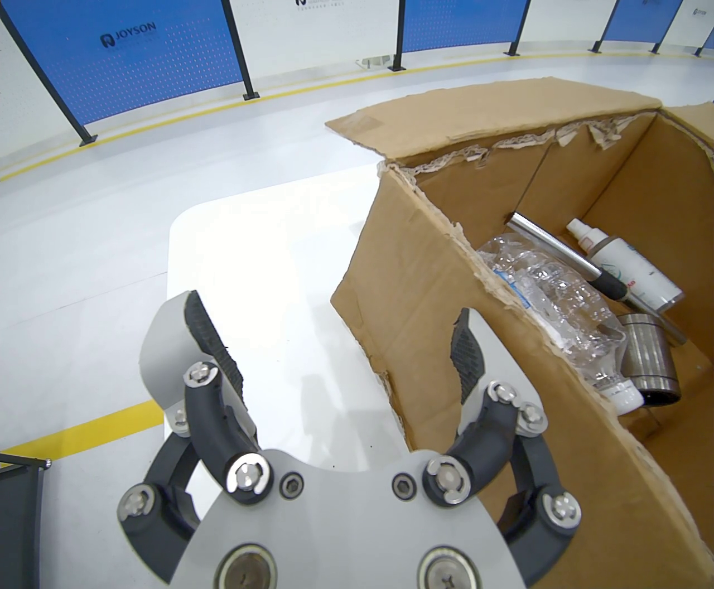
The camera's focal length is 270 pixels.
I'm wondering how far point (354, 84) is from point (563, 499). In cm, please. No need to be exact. 289 cm
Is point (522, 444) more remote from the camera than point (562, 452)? no
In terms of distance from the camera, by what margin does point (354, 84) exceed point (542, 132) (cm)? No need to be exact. 204 cm
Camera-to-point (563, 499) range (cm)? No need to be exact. 6 cm
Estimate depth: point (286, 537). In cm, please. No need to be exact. 5 cm
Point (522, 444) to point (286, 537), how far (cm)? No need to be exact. 7 cm
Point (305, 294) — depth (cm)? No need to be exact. 31 cm
